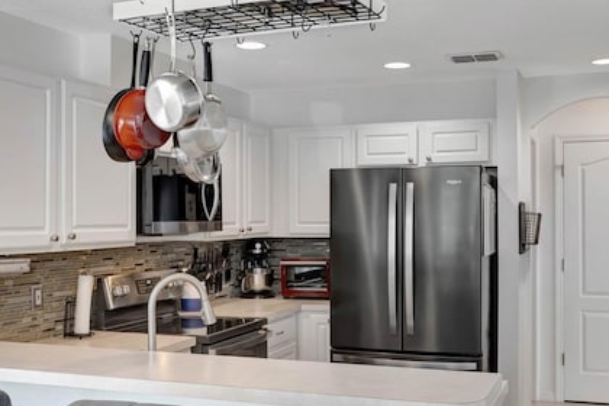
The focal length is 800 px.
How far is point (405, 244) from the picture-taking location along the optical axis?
15.2ft

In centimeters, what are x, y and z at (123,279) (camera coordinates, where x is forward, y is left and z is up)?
(433, 98, -41)

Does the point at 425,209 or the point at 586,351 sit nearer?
the point at 425,209

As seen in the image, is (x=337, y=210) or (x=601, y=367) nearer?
(x=337, y=210)

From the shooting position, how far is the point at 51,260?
3.86m

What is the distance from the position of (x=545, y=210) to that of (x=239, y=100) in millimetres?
2594

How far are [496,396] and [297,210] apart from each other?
3554 millimetres

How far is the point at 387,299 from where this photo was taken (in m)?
4.68

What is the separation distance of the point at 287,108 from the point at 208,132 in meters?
3.60

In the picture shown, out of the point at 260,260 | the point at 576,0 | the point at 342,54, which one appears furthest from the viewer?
the point at 260,260

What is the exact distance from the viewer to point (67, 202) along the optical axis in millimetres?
3495

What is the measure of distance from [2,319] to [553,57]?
3280 millimetres

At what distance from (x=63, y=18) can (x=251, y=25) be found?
65.2 inches

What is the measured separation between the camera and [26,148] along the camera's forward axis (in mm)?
3261

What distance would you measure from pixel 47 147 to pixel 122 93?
3.68 feet

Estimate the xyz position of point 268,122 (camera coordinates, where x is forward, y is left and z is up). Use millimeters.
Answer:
(5960, 263, 594)

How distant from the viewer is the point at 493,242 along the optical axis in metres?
4.97

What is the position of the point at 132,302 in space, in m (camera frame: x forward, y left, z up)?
(4.37, 0.94, -0.54)

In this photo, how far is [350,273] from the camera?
4.79 m

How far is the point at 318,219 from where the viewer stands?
5.61m

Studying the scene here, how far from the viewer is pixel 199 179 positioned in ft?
8.31

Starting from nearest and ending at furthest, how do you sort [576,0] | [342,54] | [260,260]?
[576,0], [342,54], [260,260]

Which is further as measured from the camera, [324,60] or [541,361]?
[541,361]
